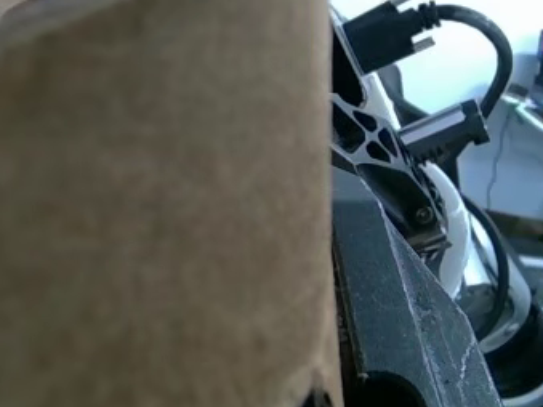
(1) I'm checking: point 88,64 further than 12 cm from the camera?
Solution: no
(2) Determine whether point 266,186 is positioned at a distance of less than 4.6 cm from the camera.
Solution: no
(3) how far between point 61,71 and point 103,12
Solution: 0.9 cm
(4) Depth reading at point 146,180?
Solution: 7.9 cm
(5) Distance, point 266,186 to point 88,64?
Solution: 2.7 cm
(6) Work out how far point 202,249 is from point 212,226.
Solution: 0.3 cm
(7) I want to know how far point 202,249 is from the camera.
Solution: 8.1 cm
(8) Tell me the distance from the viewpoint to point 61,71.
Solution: 7.4 cm
